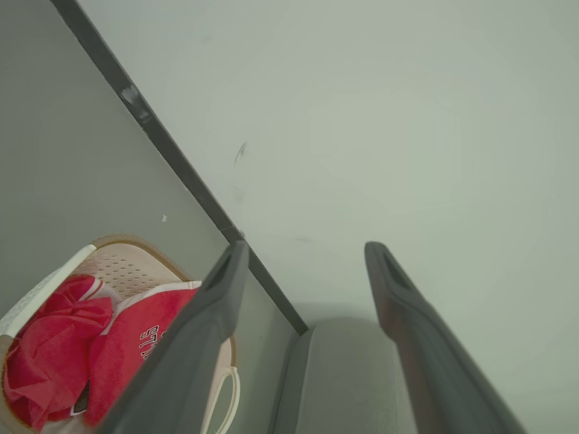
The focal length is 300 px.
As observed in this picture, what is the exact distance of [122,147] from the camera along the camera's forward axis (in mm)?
580

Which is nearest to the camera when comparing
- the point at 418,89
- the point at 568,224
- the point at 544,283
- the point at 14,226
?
the point at 14,226

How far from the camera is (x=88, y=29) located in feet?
1.76

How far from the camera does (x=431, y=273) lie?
2.274ft

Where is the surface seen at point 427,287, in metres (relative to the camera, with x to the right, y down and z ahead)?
(0.345, 0.178, 0.721)

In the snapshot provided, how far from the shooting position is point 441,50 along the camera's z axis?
0.43 m

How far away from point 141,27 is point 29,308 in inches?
18.99

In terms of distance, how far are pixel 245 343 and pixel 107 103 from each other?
0.60 metres

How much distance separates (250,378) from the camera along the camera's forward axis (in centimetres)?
72.1

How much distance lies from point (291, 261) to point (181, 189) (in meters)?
0.32

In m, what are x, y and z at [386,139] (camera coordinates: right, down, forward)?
(0.178, -0.142, 0.533)

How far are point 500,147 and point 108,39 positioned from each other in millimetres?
733

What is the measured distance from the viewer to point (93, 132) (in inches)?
21.05

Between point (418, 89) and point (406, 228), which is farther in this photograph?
point (406, 228)

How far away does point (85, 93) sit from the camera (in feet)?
1.77

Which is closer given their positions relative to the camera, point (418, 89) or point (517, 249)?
point (418, 89)

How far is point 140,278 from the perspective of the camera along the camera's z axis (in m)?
0.43

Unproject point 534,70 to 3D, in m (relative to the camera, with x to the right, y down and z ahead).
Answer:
(0.369, -0.222, 0.404)

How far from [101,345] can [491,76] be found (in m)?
0.66

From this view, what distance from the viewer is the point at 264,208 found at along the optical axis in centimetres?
70.1

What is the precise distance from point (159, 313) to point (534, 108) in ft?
2.11

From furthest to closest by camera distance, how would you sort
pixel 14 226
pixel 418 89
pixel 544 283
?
1. pixel 544 283
2. pixel 418 89
3. pixel 14 226

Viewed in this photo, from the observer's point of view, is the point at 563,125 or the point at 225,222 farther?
the point at 225,222
